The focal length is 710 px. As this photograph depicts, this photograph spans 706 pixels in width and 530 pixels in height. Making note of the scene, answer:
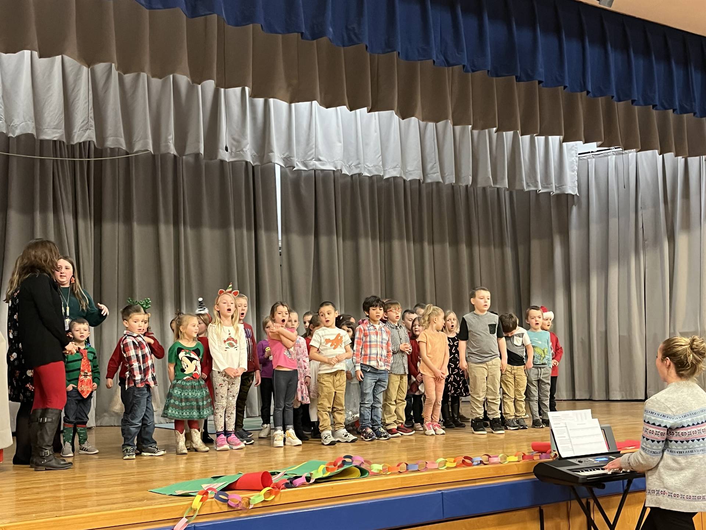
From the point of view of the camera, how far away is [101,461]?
4.86 meters

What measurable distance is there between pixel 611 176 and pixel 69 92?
6.98 meters

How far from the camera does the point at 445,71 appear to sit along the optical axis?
611cm

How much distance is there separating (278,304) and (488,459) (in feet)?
7.23

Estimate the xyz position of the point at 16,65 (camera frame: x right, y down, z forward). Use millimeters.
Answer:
(-3094, -1833, 6570)

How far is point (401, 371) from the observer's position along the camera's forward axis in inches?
239

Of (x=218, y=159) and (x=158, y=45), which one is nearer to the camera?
(x=158, y=45)

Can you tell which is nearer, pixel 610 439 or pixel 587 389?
pixel 610 439

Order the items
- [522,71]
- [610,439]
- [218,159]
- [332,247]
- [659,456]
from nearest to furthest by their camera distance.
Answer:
[659,456]
[610,439]
[522,71]
[218,159]
[332,247]

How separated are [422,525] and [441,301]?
21.3 feet

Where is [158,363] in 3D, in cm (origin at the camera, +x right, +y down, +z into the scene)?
(-216, 109, 793)

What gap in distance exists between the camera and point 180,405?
201 inches

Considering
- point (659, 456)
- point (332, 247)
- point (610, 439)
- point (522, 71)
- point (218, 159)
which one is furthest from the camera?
point (332, 247)

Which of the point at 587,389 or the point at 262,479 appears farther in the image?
the point at 587,389

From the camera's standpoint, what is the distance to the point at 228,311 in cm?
533

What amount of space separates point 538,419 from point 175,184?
185 inches

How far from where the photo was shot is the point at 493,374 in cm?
626

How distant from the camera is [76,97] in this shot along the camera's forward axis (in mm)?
6809

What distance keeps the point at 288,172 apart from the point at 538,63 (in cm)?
425

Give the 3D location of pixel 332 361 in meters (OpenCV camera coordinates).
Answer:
(-0.16, 0.76, 5.58)

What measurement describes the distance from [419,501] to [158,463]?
6.24 feet

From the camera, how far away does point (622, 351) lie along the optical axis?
962cm

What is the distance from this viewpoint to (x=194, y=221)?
830 centimetres
